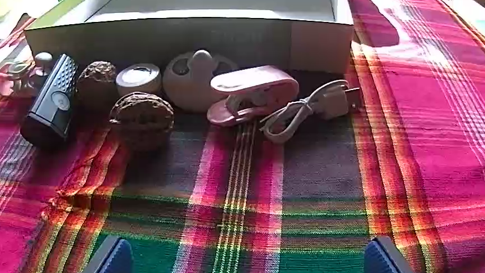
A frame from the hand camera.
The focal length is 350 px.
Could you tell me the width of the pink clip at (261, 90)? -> 2.6cm
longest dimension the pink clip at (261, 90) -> 4.5cm
